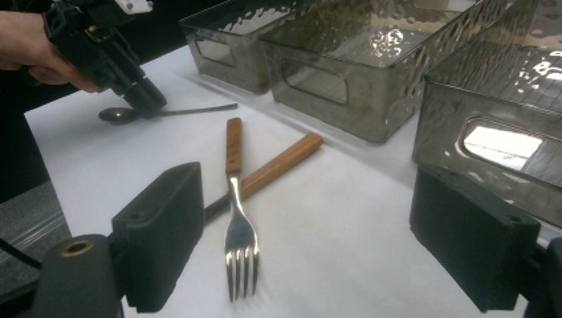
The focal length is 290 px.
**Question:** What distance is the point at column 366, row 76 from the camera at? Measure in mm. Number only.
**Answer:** 224

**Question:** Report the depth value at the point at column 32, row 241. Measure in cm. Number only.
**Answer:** 111.2

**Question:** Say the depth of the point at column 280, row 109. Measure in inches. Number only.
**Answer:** 13.3

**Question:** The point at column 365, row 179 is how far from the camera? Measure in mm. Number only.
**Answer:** 238

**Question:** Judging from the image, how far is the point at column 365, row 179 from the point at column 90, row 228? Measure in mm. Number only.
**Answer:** 237

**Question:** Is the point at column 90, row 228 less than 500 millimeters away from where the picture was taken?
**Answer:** yep

